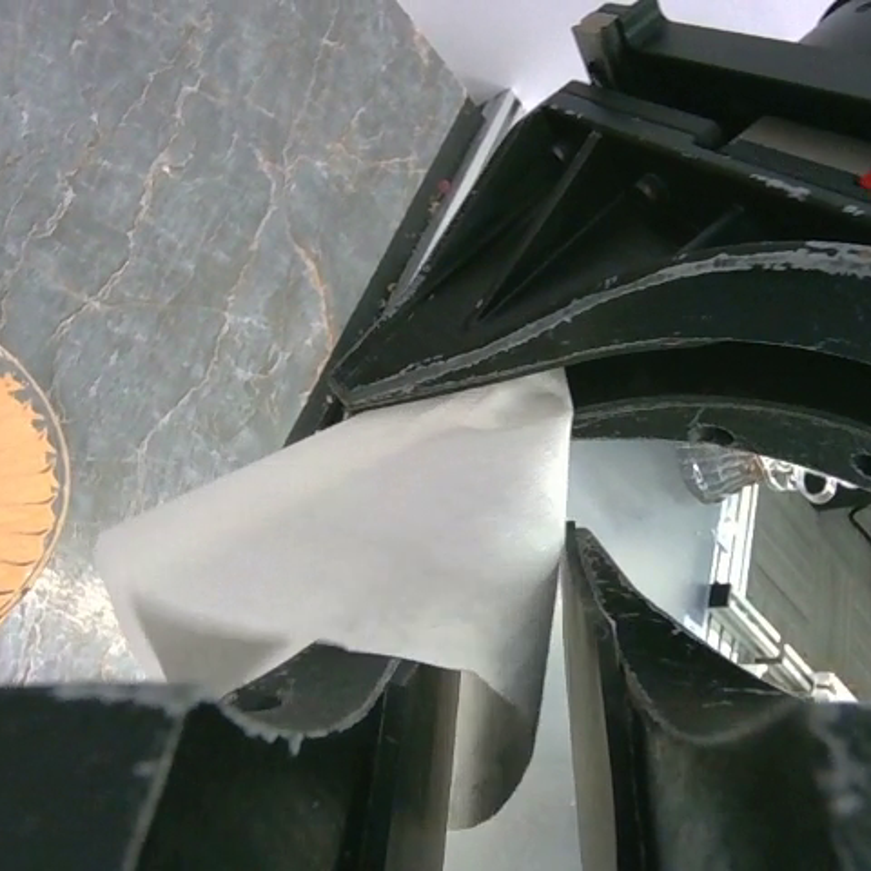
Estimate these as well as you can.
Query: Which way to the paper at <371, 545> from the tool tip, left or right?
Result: Left
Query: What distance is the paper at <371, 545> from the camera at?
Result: 134 mm
